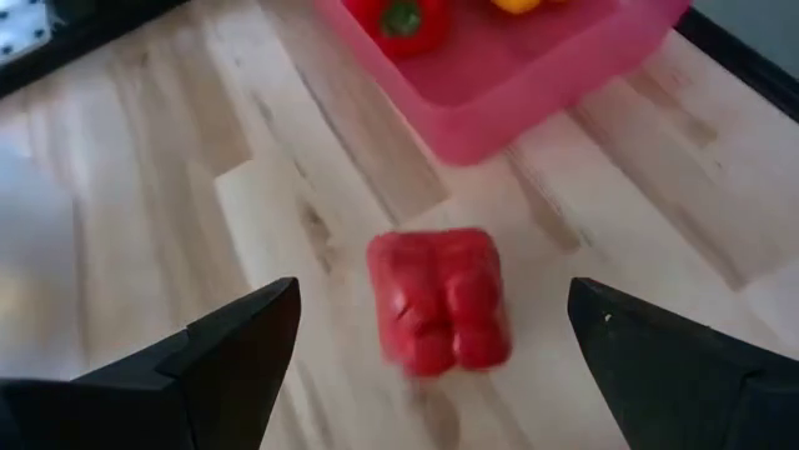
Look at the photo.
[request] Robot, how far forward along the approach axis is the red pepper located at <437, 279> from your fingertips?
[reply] 0.041 m
